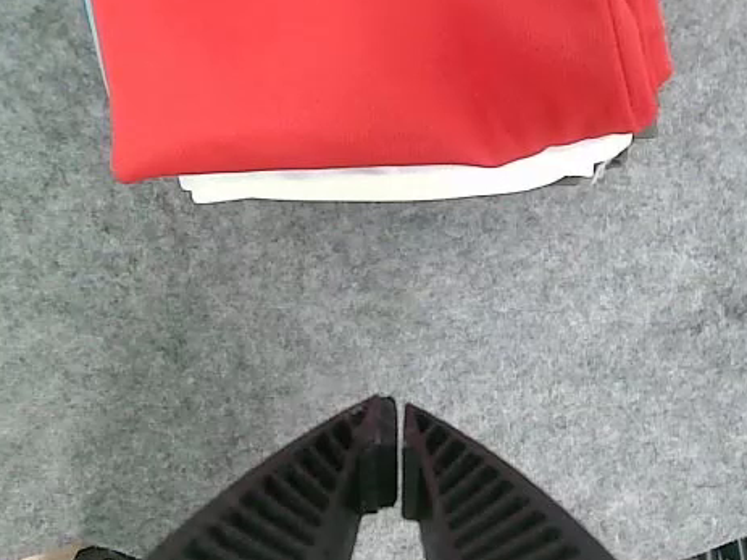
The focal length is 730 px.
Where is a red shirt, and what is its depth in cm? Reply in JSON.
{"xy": [368, 26], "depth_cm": 18.2}
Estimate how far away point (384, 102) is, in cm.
18.6
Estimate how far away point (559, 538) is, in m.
0.09
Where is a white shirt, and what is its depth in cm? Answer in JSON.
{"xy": [400, 179], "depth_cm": 21.9}
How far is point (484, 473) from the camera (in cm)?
10.8
